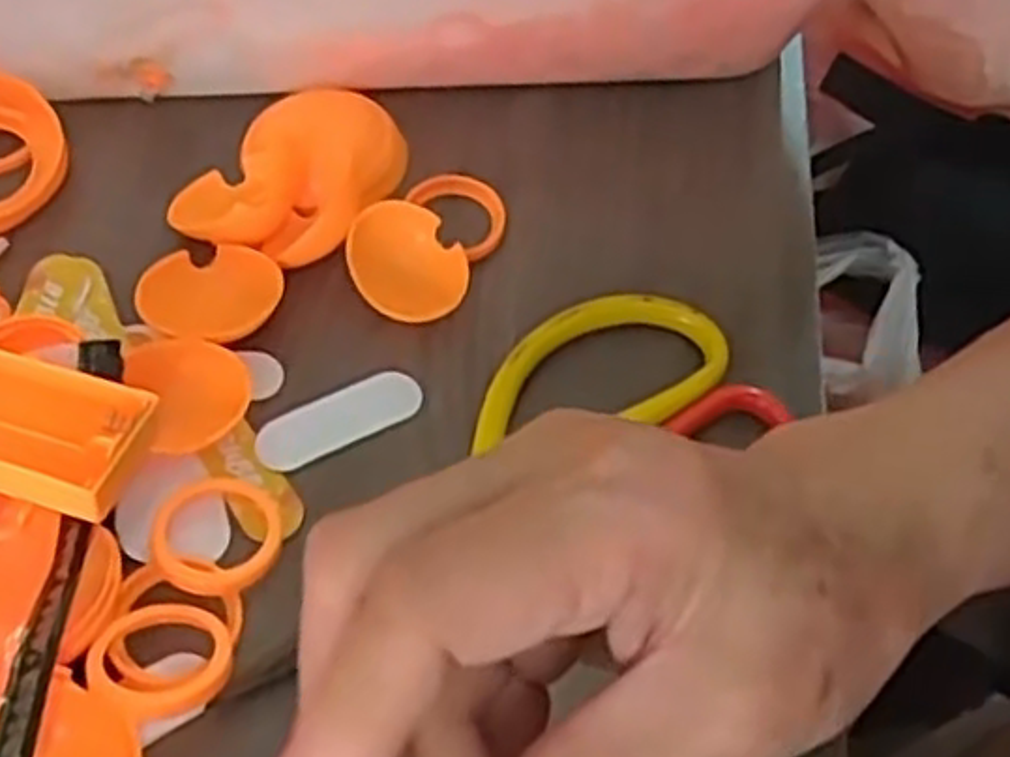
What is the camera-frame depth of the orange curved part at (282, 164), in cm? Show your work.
Edges: (212, 245), (363, 95)
Actual span across the view ~ 7.1 cm
Span in the image = sqrt((363 - 212)**2 + (245 - 95)**2) = 213 px
Focal length ~ 1160 px
Depth = focal length * actual span / span in the image = 1160 * 7.1 / 213 = 38.7 cm
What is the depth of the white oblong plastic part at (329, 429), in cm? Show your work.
Edges: (258, 458), (419, 385)
Actual span across the view ~ 5.3 cm
Span in the image = sqrt((419 - 258)**2 + (458 - 385)**2) = 177 px
Depth = focal length * actual span / span in the image = 1160 * 5.3 / 177 = 34.7 cm
